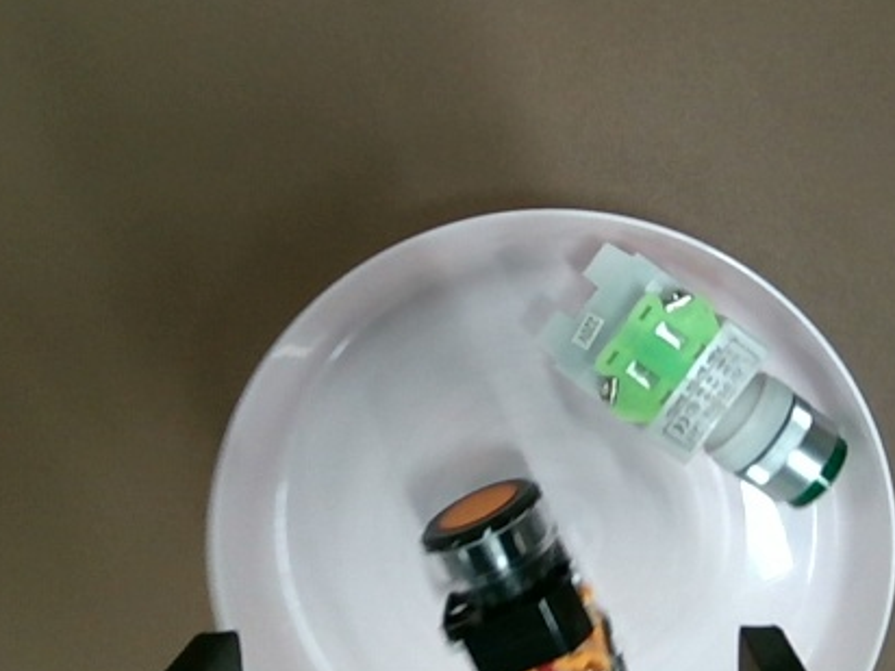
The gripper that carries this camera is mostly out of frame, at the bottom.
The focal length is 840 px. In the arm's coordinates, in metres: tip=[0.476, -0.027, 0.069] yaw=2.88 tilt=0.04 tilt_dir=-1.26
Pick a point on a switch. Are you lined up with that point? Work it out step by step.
Switch: at (522, 628)
Spot straight below the gripper: (504, 560)
Offset right in the picture ≈ 0.004 m
Offset up in the picture ≈ -0.019 m
Picture right, in the arm's axes = (cos(yaw), sin(yaw)) = (cos(2.88), sin(2.88)) = (-0.966, 0.259)
Picture up, in the arm's axes = (-sin(yaw), cos(yaw)) = (-0.259, -0.966)
Move = offset right × picture right + offset up × picture up = 0.004 × (-0.966, 0.259) + (-0.019) × (-0.259, -0.966) = (0.001, 0.019) m
Target = tip + move = (0.476, -0.027) + (0.001, 0.019) = (0.477, -0.008) m
Distance to move = √(0.001² + 0.019²) = 0.019 m
Lined up (within 0.02 m)? 0.019 < 0.02, so yes
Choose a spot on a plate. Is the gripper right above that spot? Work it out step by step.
Plate: at (346, 489)
Spot straight below the gripper: (504, 560)
Offset right in the picture ≈ -0.047 m
Offset up in the picture ≈ 0.011 m
Picture right, in the arm's axes = (cos(yaw), sin(yaw)) = (cos(2.88), sin(2.88)) = (-0.966, 0.259)
Picture up, in the arm's axes = (-sin(yaw), cos(yaw)) = (-0.259, -0.966)
Move = offset right × picture right + offset up × picture up = -0.047 × (-0.966, 0.259) + 0.011 × (-0.259, -0.966) = (0.043, -0.023) m
Target = tip + move = (0.476, -0.027) + (0.043, -0.023) = (0.519, -0.050) m
Distance to move = √(0.043² + (-0.023)²) = 0.049 m
Lined up (within 0.02 m)? 0.049 ≥ 0.02, so no
